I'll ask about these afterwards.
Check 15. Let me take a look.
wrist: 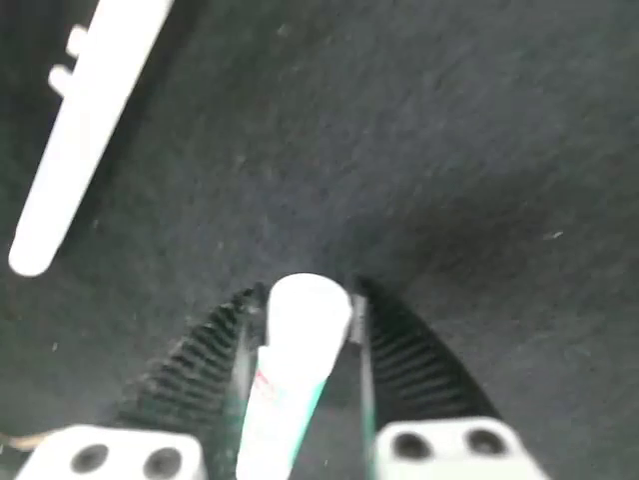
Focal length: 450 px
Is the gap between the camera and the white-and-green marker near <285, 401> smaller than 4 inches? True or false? False.
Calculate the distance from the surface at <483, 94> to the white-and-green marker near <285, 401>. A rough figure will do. 4 inches.
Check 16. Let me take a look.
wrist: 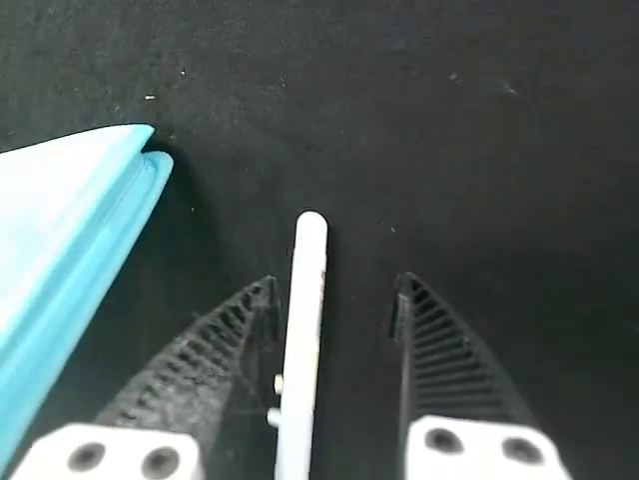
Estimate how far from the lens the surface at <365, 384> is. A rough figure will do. 7 inches.
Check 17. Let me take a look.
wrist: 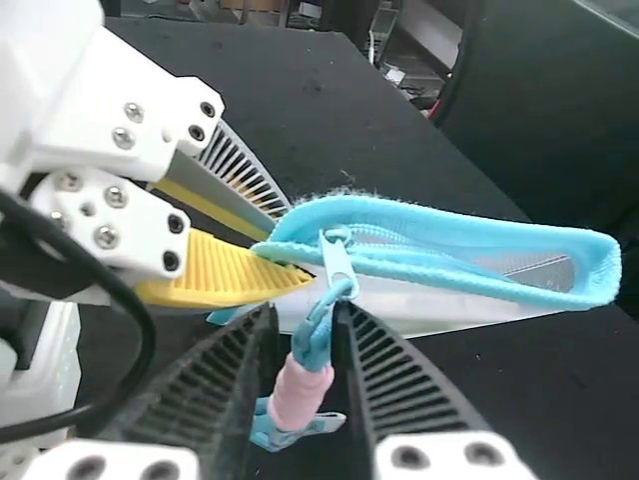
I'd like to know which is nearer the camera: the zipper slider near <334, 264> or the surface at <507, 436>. The zipper slider near <334, 264>.
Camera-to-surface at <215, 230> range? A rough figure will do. 15 inches.
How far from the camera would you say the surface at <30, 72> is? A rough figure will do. 4 inches.
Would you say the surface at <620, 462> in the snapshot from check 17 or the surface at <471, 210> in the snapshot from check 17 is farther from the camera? The surface at <471, 210> in the snapshot from check 17.
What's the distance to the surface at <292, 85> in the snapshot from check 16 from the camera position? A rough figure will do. 8 inches.
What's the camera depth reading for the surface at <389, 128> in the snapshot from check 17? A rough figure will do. 23 inches.
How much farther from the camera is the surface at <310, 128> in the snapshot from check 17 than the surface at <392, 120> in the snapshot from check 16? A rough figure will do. 13 inches.
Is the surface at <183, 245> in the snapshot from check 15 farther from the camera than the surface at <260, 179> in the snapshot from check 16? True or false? False.
